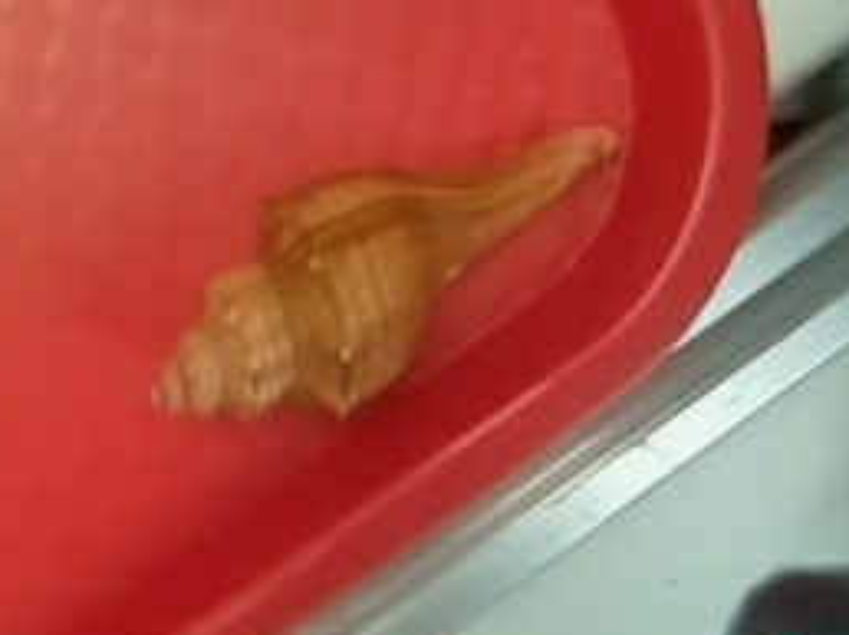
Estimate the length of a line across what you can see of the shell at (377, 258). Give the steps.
True span ≈ 2.7 cm
Edges: (306, 189), (432, 313)
Span in pixels = √((432 - 306)² + (313 - 189)²) = 177 px
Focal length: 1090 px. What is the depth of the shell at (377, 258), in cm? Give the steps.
Depth = focal length × true span / span in pixels = 1090 × 2.7 / 177 = 16.6 cm
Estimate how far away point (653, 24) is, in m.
0.18
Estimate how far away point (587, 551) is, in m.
0.21
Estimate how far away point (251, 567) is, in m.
0.18
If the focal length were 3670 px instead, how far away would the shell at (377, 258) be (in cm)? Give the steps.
Depth = focal length × true span / span in pixels = 3670 × 2.7 / 177 = 56.0 cm
